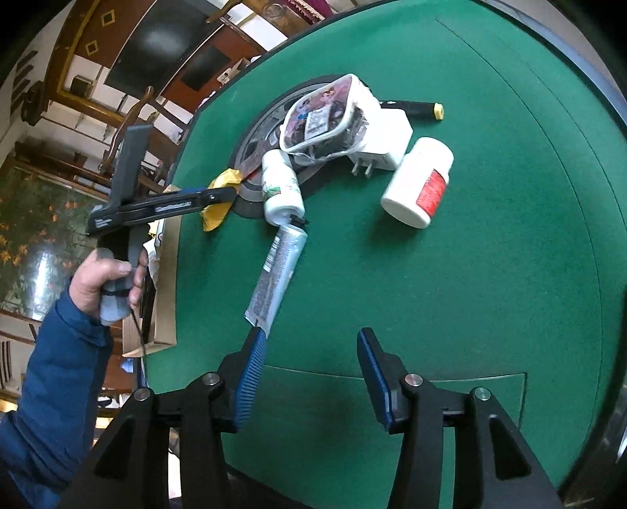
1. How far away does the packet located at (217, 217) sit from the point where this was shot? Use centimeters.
Close to 27.6 cm.
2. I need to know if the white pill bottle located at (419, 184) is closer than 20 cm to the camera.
Yes
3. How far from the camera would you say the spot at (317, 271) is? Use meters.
I'd estimate 0.186 m.
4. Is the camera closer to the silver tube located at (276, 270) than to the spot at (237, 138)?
Yes
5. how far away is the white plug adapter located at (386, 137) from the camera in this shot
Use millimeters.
The camera is 145 mm from the white plug adapter located at (386, 137).
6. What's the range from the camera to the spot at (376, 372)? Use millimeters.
81 mm from the camera.
